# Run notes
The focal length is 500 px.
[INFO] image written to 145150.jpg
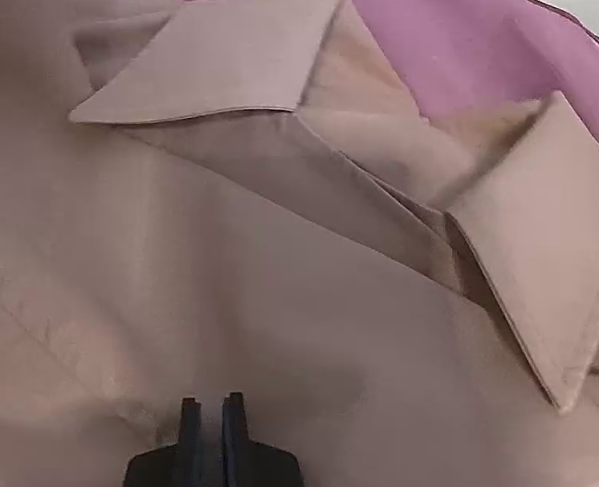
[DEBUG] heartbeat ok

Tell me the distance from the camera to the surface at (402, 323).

Approx. 13.2 cm

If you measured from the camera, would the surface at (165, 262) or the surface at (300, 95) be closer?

The surface at (165, 262)

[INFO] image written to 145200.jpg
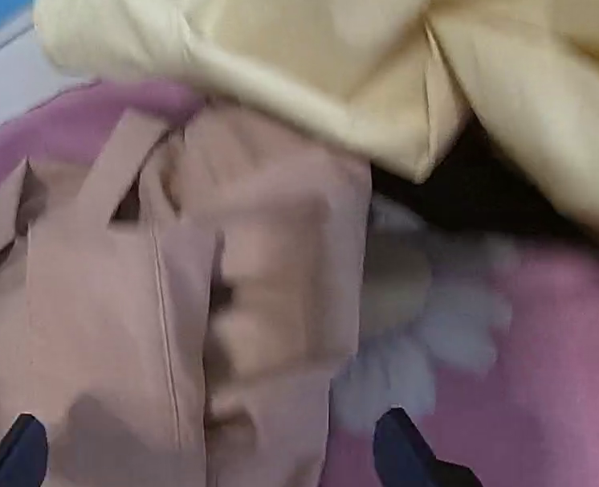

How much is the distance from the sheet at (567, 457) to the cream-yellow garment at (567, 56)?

Approx. 12.7 cm

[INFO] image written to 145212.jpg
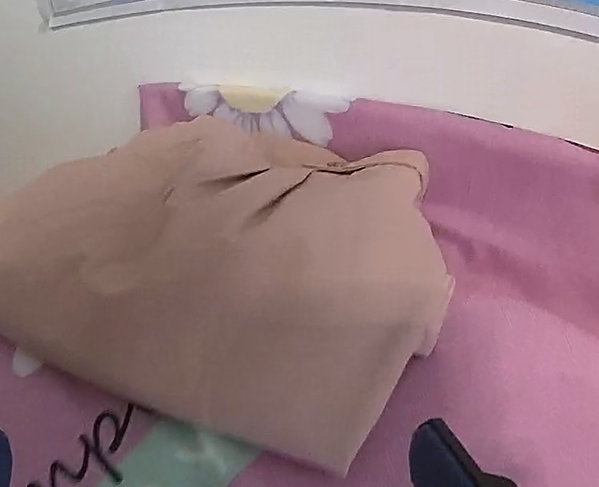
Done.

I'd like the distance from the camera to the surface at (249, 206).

Approx. 23.7 cm

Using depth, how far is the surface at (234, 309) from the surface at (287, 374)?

Approx. 3.4 cm

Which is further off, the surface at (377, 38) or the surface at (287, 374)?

The surface at (377, 38)

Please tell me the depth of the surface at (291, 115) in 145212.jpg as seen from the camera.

Approx. 38.8 cm

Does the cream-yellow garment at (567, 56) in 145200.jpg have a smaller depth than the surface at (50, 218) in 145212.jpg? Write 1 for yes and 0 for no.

1

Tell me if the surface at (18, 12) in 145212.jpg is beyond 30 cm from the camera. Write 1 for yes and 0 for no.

1

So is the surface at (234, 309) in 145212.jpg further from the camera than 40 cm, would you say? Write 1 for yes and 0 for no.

0

